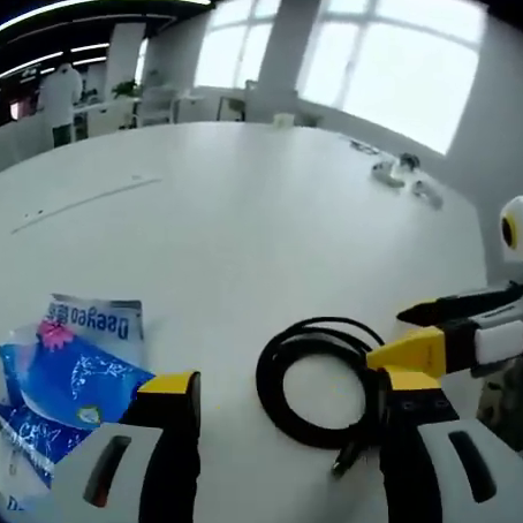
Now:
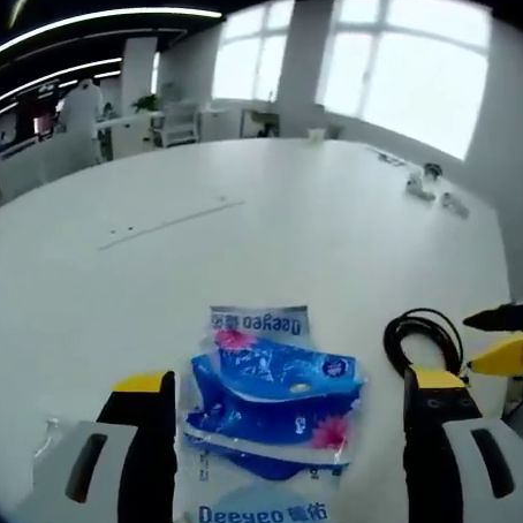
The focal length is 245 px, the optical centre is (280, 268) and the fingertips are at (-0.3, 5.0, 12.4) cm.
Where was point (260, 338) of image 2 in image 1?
[78, 336]
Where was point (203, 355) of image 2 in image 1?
[11, 345]
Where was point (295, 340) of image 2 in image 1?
[118, 345]
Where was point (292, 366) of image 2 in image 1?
[93, 378]
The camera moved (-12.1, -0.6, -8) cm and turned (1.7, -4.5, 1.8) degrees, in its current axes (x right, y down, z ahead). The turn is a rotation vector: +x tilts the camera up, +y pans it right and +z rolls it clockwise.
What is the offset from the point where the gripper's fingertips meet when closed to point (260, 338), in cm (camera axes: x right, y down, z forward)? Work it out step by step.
Same point in image 1: (78, 336)
Lens distortion: too large to triangulate
Estimated depth ≈ 22.2 cm
Right of the camera ≈ -1.8 cm
Down from the camera ≈ 6.6 cm
From the fingertips = (right, down, depth) - fingertips = (-1.8, 6.6, 22.2) - (-0.3, 5.0, 12.4) = (-1.5, 1.6, 9.8) cm
If I closed now, would that point be between the fingertips? no
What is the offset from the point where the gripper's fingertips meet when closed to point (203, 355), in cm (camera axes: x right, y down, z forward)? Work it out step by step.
Same point in image 1: (11, 345)
Lens distortion: too large to triangulate
Estimated depth ≈ 17.3 cm
Right of the camera ≈ -5.9 cm
Down from the camera ≈ 6.8 cm
From the fingertips = (right, down, depth) - fingertips = (-5.9, 6.8, 17.3) - (-0.3, 5.0, 12.4) = (-5.6, 1.8, 4.9) cm
If I closed now, would that point be between the fingertips? no
